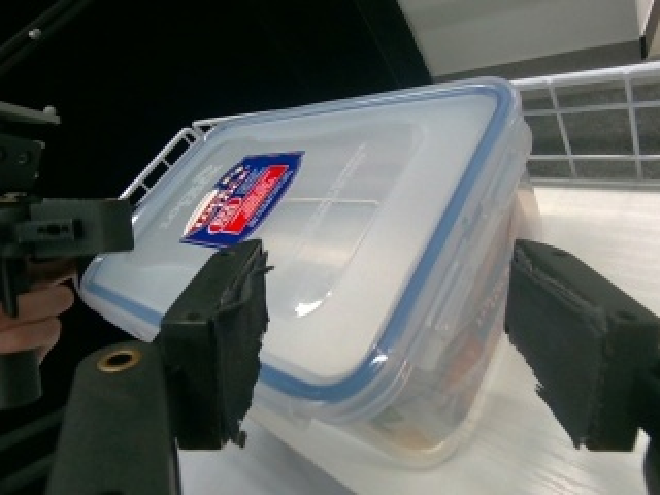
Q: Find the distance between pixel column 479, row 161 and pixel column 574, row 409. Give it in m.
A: ~0.185 meters
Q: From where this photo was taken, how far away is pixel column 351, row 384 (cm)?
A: ~20.3 centimeters
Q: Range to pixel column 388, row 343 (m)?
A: ~0.207 meters
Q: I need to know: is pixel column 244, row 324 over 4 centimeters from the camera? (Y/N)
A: Y
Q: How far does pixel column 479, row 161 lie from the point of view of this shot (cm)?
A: ~24.3 centimeters
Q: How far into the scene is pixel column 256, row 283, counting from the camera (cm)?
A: ~10.2 centimeters
